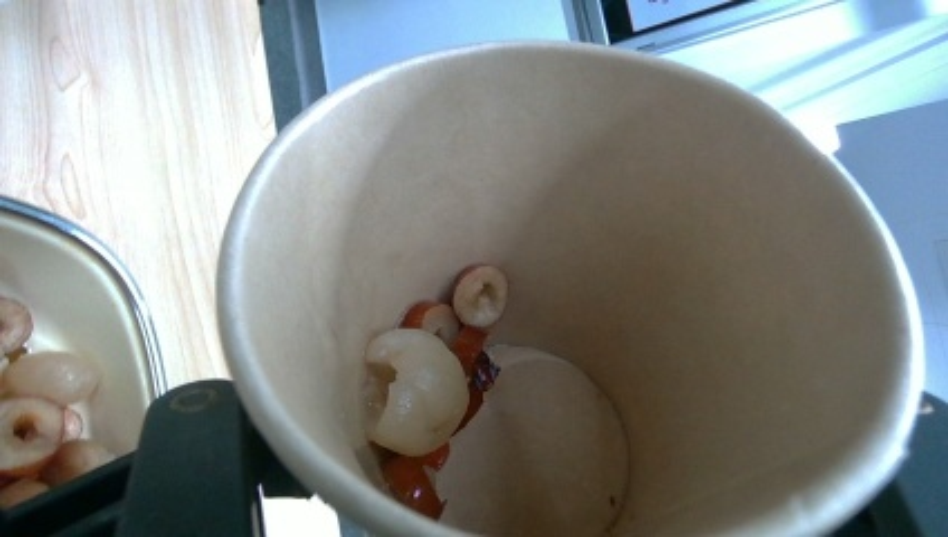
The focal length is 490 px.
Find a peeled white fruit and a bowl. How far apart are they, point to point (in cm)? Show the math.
Peeled white fruit: at (54, 374), depth ≈ 14.1 cm
Bowl: at (63, 274), depth ≈ 14.2 cm
Gap in the image plane ≈ 2.9 cm
Depth gap = 14.2 - 14.1 = 0.1 cm
Total distance = sqrt(gap in the image plane^2 + depth gap^2) = sqrt(2.9^2 + 0.1^2) = 2.9 cm
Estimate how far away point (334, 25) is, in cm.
167.7
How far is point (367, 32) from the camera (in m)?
1.631
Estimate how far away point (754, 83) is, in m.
1.369
